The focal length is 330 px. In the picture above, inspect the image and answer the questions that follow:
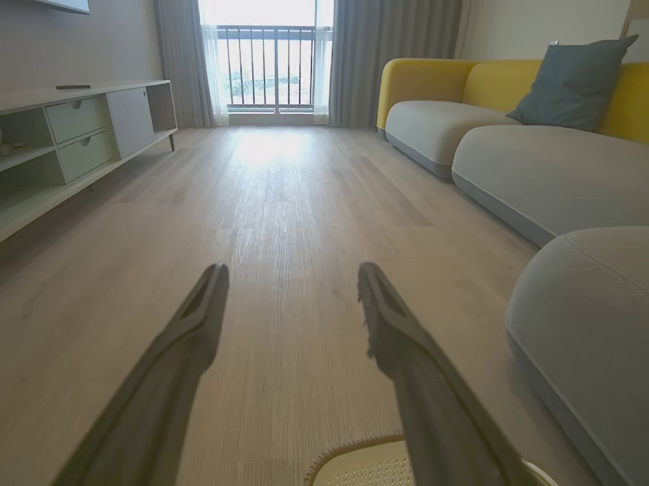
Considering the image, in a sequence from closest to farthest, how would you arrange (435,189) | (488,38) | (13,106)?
(13,106) → (435,189) → (488,38)

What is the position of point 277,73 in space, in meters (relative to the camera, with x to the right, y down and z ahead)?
(-0.503, -1.809, 3.441)

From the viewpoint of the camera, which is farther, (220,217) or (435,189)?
(435,189)

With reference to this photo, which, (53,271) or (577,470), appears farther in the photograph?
(53,271)

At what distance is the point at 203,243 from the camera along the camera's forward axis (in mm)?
1205

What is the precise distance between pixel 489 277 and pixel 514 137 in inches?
25.92

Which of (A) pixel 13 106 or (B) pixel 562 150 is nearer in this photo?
(A) pixel 13 106

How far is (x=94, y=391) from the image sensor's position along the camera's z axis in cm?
65.2

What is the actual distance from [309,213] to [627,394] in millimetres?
1170

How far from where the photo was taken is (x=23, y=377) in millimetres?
670

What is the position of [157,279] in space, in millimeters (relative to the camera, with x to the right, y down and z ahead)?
(-520, 114, 1003)

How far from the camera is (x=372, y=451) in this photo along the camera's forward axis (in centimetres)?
44.8

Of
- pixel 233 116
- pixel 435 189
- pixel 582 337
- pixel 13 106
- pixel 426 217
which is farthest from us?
pixel 233 116

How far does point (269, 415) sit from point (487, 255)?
3.048ft

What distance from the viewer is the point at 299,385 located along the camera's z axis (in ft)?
2.267

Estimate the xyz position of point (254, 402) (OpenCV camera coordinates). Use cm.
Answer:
(-13.9, 31.6, 65.2)

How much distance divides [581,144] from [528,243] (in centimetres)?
39.4

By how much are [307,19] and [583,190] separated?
320.9 centimetres

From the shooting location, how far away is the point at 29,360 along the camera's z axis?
27.83 inches

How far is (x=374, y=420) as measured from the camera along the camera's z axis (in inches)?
24.96

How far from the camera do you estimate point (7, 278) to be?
3.175 ft

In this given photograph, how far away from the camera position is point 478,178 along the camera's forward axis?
152.8cm

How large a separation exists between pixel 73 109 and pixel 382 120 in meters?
2.288
